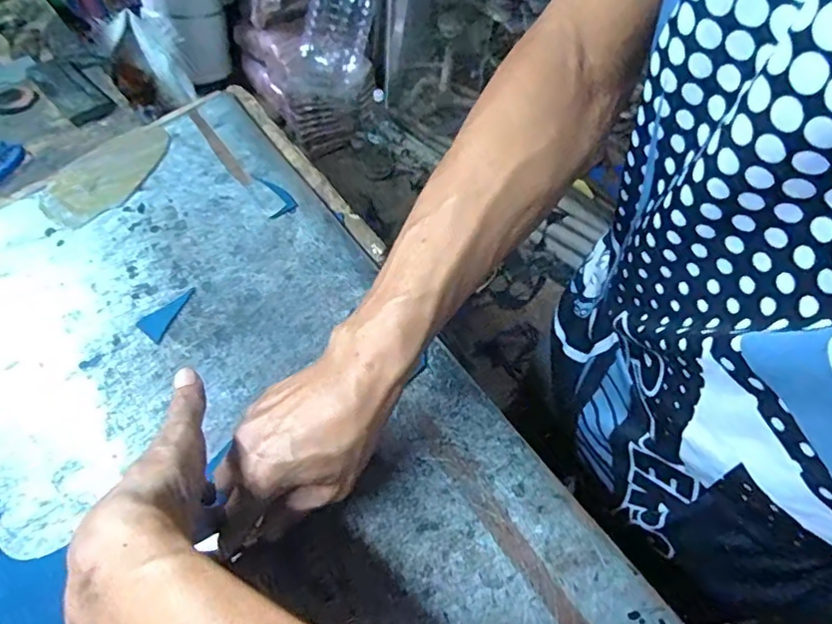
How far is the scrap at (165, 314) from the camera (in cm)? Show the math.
Endpoints: (194, 288), (148, 337)
Physical span ≈ 6.0 cm
Span in pixels = √((194 - 148)² + (337 - 288)²) = 67 px
Focal length ≈ 560 px
Distance from the camera = focal length · physical span / span in pixels = 560 · 6.0 / 67 = 50.1 cm
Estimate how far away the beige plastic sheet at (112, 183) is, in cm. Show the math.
Endpoints: (43, 212), (169, 138)
Physical span ≈ 15.5 cm
Span in pixels = √((169 - 43)² + (212 - 138)²) = 146 px
Distance from the camera = focal length · physical span / span in pixels = 560 · 15.5 / 146 = 59.5 cm
